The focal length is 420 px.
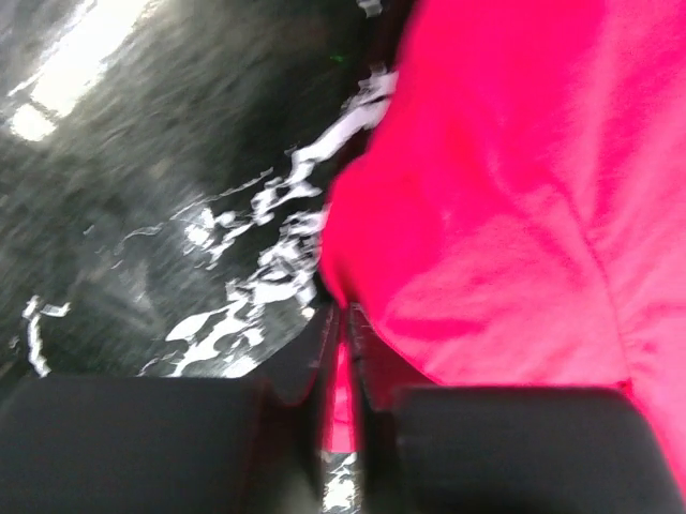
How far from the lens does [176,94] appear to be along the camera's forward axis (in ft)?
0.34

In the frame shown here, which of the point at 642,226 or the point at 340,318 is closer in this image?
the point at 340,318

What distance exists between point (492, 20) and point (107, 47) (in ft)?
0.31

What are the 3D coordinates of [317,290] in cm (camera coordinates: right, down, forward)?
(-0.9, 1.0, 14.4)

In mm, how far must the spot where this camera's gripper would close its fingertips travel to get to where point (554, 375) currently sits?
115

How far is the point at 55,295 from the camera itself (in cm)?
12.7

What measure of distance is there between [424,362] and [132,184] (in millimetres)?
125

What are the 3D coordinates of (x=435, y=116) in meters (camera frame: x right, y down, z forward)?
(0.026, -0.041, 0.118)

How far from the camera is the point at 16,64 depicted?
0.09m

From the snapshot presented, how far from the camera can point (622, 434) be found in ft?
0.11

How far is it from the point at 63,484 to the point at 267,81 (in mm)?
97

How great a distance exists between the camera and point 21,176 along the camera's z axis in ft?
0.35

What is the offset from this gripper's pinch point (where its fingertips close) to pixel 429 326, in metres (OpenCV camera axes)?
(0.035, 0.006, 0.014)

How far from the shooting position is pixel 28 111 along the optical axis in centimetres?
9.9

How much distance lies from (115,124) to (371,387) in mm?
90

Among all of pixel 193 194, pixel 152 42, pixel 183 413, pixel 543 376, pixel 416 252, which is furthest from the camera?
pixel 543 376

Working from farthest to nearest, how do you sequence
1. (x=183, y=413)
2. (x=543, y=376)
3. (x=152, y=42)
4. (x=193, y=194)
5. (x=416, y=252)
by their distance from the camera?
1. (x=543, y=376)
2. (x=416, y=252)
3. (x=193, y=194)
4. (x=152, y=42)
5. (x=183, y=413)

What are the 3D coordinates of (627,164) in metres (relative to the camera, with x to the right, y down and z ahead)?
(0.095, -0.032, 0.139)

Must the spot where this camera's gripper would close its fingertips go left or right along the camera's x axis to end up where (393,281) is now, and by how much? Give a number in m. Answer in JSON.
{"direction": "right", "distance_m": 0.019}

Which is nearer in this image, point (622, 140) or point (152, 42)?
point (152, 42)

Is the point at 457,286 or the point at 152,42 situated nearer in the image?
the point at 152,42

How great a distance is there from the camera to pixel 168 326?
141mm

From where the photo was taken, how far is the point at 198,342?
0.484ft

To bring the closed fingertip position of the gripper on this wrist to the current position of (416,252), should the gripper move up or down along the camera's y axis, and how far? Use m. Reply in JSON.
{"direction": "up", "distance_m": 0.022}

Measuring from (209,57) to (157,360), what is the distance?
104 millimetres

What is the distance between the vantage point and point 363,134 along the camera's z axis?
0.383ft

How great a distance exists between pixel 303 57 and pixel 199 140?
3.5 cm
